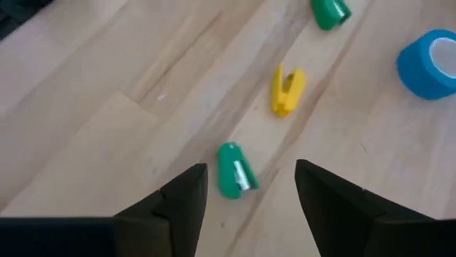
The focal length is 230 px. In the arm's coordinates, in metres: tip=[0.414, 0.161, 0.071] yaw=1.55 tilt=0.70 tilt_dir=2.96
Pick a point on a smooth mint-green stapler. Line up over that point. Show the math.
Smooth mint-green stapler: at (238, 180)
Spot straight below the gripper: (232, 181)
Error right in the picture: about 0.004 m
Error up in the picture: about 0.000 m
Picture right, in the arm's axes = (cos(yaw), sin(yaw)) = (cos(1.55), sin(1.55)) = (0.021, 1.000)
Picture up, in the arm's axes = (-sin(yaw), cos(yaw)) = (-1.000, 0.021)
Move = error right * picture right + error up * picture up = 0.004 * (0.021, 1.000) + 0.000 * (-1.000, 0.021) = (0.000, 0.004) m
New position = tip + move = (0.414, 0.161) + (0.000, 0.004) = (0.414, 0.165) m
Length of the move = sqrt(0.000^2 + 0.004^2) = 0.004 m
Already lined up (within 0.02 m)? 0.004 < 0.02, so yes
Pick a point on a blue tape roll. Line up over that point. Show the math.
Blue tape roll: at (426, 72)
Spot straight below the gripper: (232, 181)
Error right in the picture: about 0.175 m
Error up in the picture: about 0.098 m
Picture right, in the arm's axes = (cos(yaw), sin(yaw)) = (cos(1.55), sin(1.55)) = (0.021, 1.000)
Picture up, in the arm's axes = (-sin(yaw), cos(yaw)) = (-1.000, 0.021)
Move = error right * picture right + error up * picture up = 0.175 * (0.021, 1.000) + 0.098 * (-1.000, 0.021) = (-0.094, 0.177) m
New position = tip + move = (0.414, 0.161) + (-0.094, 0.177) = (0.320, 0.338) m
Length of the move = sqrt((-0.094)^2 + 0.177^2) = 0.200 m
Already lined up (within 0.02 m)? 0.200 >= 0.02, so no
